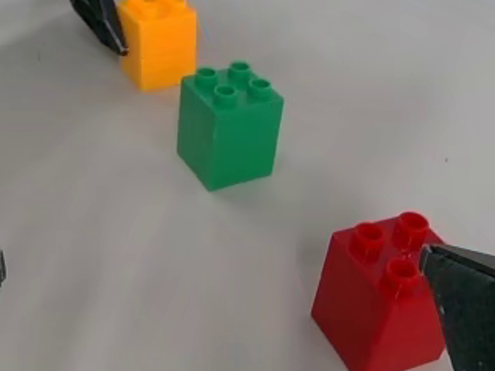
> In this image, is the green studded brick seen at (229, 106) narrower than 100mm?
Yes
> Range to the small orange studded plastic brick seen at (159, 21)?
298mm
